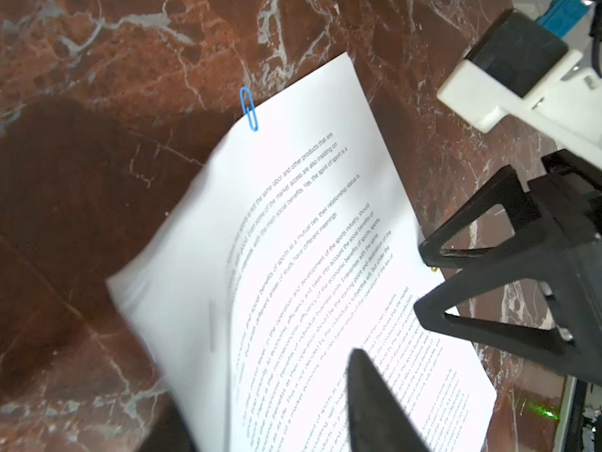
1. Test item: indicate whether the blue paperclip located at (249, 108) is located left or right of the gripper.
left
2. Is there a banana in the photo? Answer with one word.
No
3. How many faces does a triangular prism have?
Five faces
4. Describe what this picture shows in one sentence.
A stack of printed pages with a blue paperclip on its edge lies on a reddish-brown marbled surface, with black gripper fingers and part of a white robot arm nearby.
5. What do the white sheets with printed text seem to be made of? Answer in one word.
Paper
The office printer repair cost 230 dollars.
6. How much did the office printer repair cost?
The repair cost 230 dollars.
